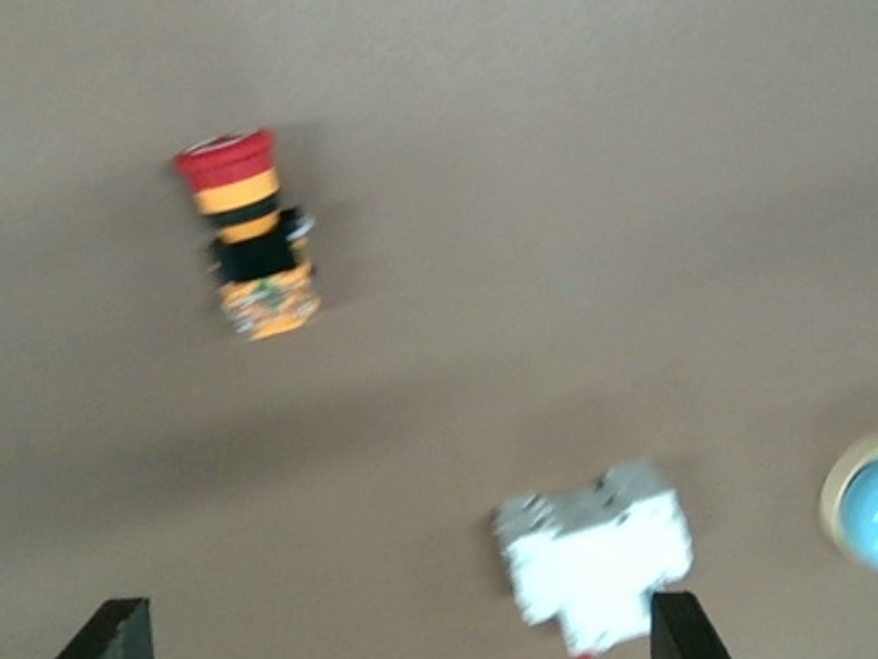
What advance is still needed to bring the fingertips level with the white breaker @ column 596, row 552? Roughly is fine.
20 centimeters

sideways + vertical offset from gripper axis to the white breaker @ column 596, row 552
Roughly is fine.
7 centimeters to the right, 7 centimeters down

